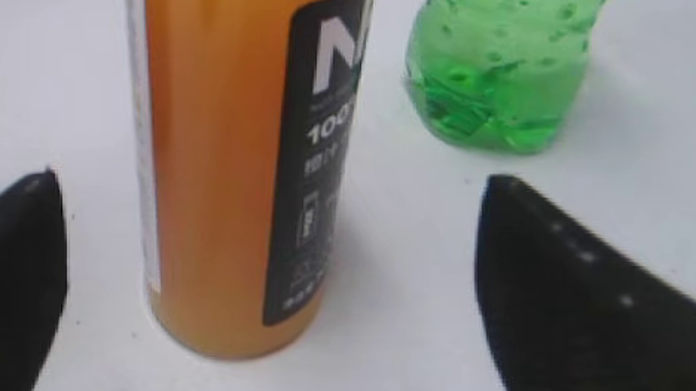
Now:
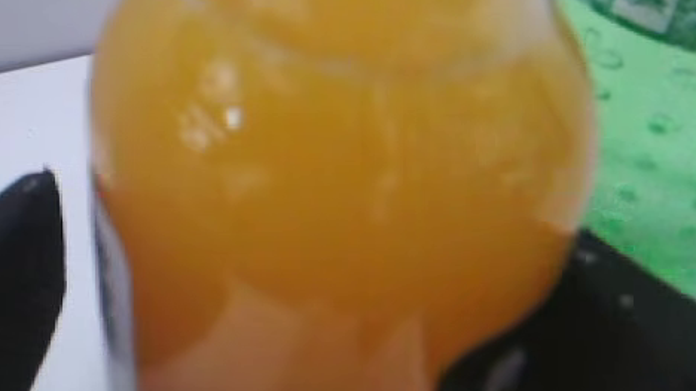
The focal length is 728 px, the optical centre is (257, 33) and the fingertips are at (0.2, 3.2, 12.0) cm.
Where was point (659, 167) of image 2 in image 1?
[520, 9]
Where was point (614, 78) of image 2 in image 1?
out of view
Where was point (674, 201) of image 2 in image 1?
[535, 36]
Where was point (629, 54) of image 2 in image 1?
out of view
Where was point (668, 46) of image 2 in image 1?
out of view
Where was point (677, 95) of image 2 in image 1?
out of view
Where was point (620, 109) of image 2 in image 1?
out of view
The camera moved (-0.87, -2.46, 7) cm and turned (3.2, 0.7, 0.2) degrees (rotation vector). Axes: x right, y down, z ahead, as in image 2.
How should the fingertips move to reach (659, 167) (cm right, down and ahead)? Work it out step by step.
Match in image 1: (520, 9)
Lens distortion: small
With the camera's turn undone = (520, 9) rotated by (-3.2, -0.7, -0.2) degrees = (510, 49)
Parallax in x = 510 - 659 = -149 px
Pixels from centre = 510 - 257 = 253 px
Depth = (focal length · move right - pixels from centre · move ahead) / parallax = (728 · (-0.87) - 253 · 7) / (-149) = (-633.36 - 1771) / (-149) = -2404.36 / (-149) = 16.1 cm
Right of the camera = (x - centre x) · depth / focal length = (659 - 257) · 16.1 / 728 = 8.9 cm
Down from the camera = (y - centre y) · depth / focal length = (167 - 33) · 16.1 / 728 = 3.0 cm
Offset = (right, down, depth) - fingertips = (8.9, 3.0, 16.1) - (0.2, 3.2, 12.0) = (8.7, -0.2, 4.1) cm
If I closed now, would that point be between the fingertips? no
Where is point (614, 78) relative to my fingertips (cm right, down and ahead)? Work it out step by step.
Match in image 1: out of view, so can't triangulate
Estimated depth ≈ 15.6 cm
Right of the camera = (x - centre x) · depth / focal length = (614 - 257) · 15.6 / 728 = 7.6 cm
Down from the camera = (y - centre y) · depth / focal length = (78 - 33) · 15.6 / 728 = 1.0 cm
Offset = (right, down, depth) - fingertips = (7.6, 1.0, 15.6) - (0.2, 3.2, 12.0) = (7.4, -2.2, 3.6) cm
If I closed now, would that point be between the fingertips? no
